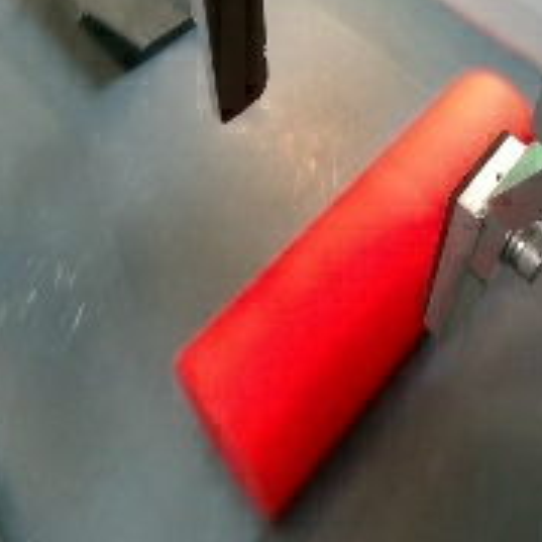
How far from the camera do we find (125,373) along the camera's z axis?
0.640 feet

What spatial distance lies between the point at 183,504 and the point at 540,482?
127mm

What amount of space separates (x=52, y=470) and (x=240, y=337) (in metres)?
0.090

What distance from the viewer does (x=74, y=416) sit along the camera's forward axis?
0.619 ft

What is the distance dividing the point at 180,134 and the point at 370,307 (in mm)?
148

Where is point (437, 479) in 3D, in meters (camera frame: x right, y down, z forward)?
(0.059, 0.056, 0.162)

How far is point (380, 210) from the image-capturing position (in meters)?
0.159

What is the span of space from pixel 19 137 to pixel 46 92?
29 millimetres

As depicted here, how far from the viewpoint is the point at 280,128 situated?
9.95 inches

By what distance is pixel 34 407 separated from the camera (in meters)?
0.192

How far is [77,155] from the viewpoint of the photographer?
0.838 ft

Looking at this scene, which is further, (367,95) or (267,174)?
(367,95)

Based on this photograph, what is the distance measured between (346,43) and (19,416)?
0.223m

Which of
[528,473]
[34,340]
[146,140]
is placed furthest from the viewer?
[146,140]

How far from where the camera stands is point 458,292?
125mm

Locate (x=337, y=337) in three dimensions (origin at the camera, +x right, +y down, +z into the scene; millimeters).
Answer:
(21, 15, 144)

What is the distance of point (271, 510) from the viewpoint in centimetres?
14.2

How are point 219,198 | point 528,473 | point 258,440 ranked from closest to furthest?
point 258,440, point 528,473, point 219,198

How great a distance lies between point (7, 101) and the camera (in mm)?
281

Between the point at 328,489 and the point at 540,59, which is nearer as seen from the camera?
the point at 540,59

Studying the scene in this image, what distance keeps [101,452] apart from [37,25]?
23.1 cm

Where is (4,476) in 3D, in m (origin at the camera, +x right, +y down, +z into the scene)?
(-0.098, 0.057, 0.181)
